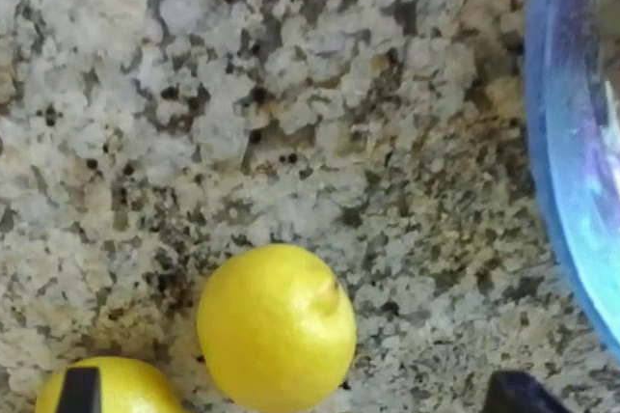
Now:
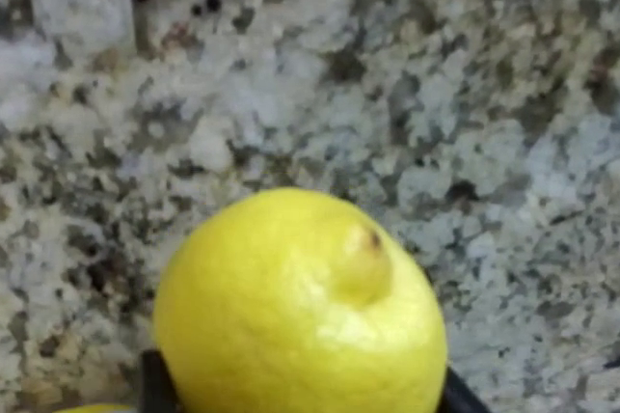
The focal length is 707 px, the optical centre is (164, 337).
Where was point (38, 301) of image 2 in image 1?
[121, 285]
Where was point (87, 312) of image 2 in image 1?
[148, 301]
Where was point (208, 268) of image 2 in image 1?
[247, 311]
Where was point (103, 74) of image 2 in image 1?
[216, 172]
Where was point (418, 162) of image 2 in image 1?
[373, 283]
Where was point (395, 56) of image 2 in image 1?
[380, 222]
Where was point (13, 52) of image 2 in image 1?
[171, 142]
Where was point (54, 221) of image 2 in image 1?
[152, 242]
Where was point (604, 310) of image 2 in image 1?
[447, 403]
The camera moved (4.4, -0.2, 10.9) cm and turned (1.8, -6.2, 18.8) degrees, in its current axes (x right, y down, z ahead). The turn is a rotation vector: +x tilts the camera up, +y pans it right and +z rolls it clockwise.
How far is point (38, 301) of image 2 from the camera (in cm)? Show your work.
Match in image 1: (121, 285)
Lens distortion: small
Without the rotation = (121, 285) rotated by (-1.8, 6.2, -18.8) degrees = (185, 311)
Disparity in x = 185 - 38 = 147 px
Pixels from centre = 185 - 164 = 21 px
Depth = (focal length * move right - pixels from centre * move ahead) / disparity = (707 * 4.4 - 21 * 10.9) / 147 = (3110.8 - 228.9) / 147 = 2881.9 / 147 = 19.6 cm
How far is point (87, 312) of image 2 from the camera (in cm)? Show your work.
Match in image 1: (148, 301)
Lens distortion: small
Without the rotation = (148, 301) rotated by (-1.8, 6.2, -18.8) degrees = (216, 317)
Disparity in x = 216 - 87 = 129 px
Pixels from centre = 216 - 164 = 52 px
Depth = (focal length * move right - pixels from centre * move ahead) / disparity = (707 * 4.4 - 52 * 10.9) / 129 = (3110.8 - 566.8) / 129 = 2544 / 129 = 19.7 cm
